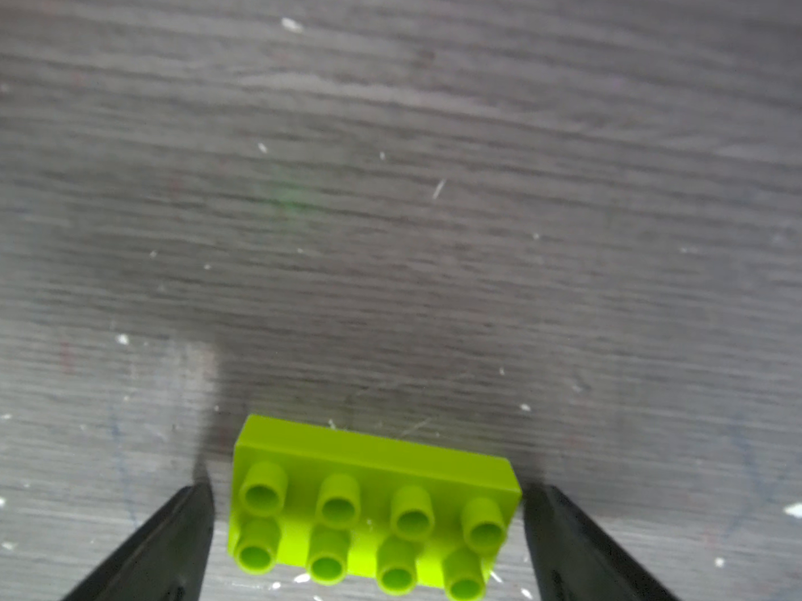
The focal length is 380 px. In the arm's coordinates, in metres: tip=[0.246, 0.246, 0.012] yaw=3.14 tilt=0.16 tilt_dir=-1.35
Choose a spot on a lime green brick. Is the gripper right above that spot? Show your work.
Lime green brick: at (374, 524)
Spot straight below the gripper: (384, 503)
Offset right in the image: about -0.002 m
Offset up in the image: about 0.005 m, after correcting for the viewing angle (in raw pixels, the point is below the landing spot)
Image right, in the arm's axes = (cos(yaw), sin(yaw)) = (cos(3.14), sin(3.14)) = (-1.000, 0.002)
Image up, in the arm's axes = (-sin(yaw), cos(yaw)) = (-0.002, -1.000)
Move = offset right * image right + offset up * image up = -0.002 * (-1.000, 0.002) + 0.005 * (-0.002, -1.000) = (0.002, -0.005) m
Goal = tip + move = (0.246, 0.246) + (0.002, -0.005) = (0.248, 0.241) m
Distance to move = sqrt(0.002^2 + (-0.005)^2) = 0.005 m
Lined up (within 0.02 m)? 0.005 < 0.02, so yes
